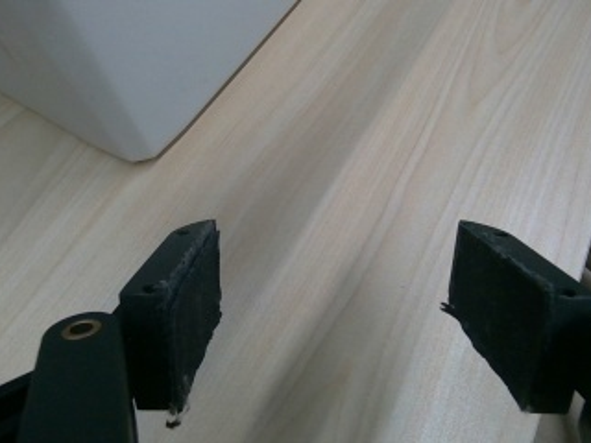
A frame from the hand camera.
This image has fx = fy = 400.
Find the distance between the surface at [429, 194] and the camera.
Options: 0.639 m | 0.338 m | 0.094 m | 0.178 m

0.178 m

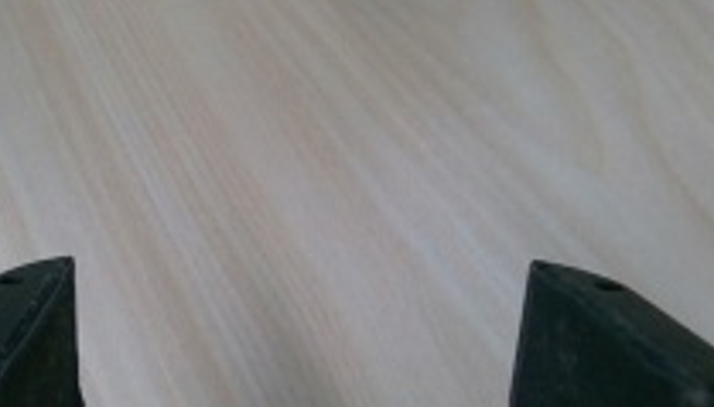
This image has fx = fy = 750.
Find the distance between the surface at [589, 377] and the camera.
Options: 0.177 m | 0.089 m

0.089 m

